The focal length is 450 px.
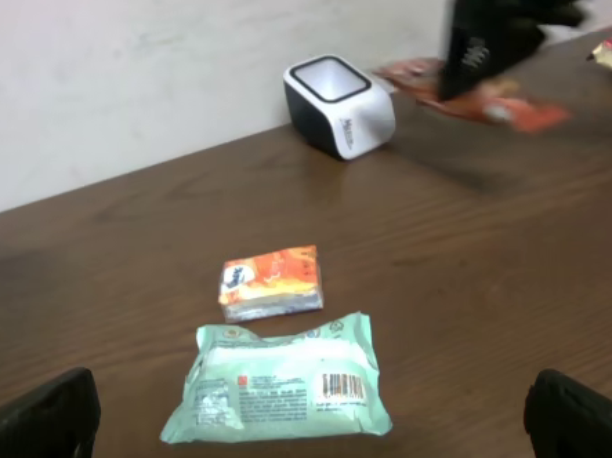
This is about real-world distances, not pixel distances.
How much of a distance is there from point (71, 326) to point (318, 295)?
0.659 ft

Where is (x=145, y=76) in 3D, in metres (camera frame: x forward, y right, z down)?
(0.533, -0.190, -0.180)

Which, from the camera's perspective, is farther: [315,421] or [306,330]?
[306,330]

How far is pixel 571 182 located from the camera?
1.348 ft

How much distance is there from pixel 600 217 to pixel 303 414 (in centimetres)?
29.5

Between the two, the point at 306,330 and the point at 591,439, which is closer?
the point at 591,439

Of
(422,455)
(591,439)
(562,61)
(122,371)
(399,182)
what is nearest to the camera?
(591,439)

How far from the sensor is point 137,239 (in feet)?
1.454

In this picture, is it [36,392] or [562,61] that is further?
[562,61]

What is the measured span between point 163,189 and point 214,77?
0.515 ft

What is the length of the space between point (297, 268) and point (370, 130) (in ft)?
0.765

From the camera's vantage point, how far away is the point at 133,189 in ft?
1.748

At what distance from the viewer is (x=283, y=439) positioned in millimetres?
250

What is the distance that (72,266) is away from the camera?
42.0 cm

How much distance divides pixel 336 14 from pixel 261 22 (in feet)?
0.327

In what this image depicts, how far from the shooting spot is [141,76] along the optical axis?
0.532 meters

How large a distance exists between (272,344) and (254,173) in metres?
0.283

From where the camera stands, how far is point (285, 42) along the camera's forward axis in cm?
57.1

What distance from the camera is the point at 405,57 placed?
64.0 centimetres

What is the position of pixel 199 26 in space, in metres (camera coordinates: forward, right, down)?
(0.529, -0.125, -0.237)

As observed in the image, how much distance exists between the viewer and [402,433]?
0.243 metres

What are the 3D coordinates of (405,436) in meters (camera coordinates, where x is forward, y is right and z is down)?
(0.242, 0.054, 0.114)

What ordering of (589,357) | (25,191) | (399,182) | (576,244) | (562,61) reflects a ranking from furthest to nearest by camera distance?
(562,61) > (25,191) > (399,182) > (576,244) > (589,357)
